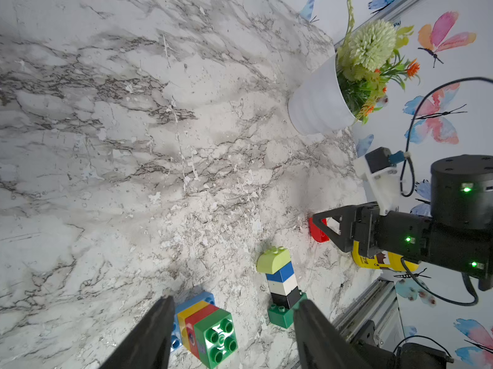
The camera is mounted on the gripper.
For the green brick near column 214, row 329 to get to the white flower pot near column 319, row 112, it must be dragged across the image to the right.
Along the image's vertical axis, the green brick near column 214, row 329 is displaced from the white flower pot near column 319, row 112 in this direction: down.
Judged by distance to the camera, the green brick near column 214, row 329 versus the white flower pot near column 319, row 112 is closer.
